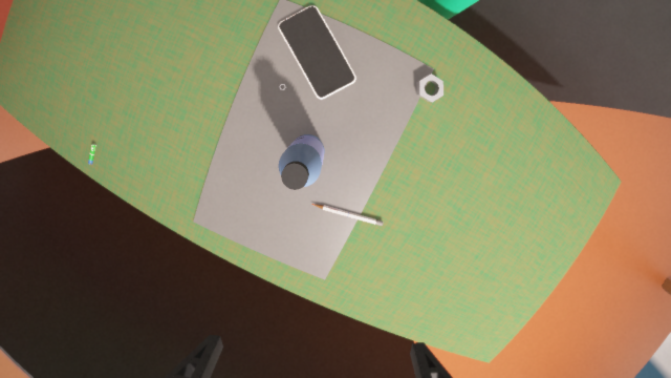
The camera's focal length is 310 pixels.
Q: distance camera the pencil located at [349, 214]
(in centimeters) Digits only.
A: 51.6
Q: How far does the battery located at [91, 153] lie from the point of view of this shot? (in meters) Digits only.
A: 0.483
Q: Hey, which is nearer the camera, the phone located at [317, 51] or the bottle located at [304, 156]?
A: bottle
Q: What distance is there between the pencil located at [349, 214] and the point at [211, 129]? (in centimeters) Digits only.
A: 27.5
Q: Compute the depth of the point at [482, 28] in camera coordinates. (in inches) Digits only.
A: 29.9
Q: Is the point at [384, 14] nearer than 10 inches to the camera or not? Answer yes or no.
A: No
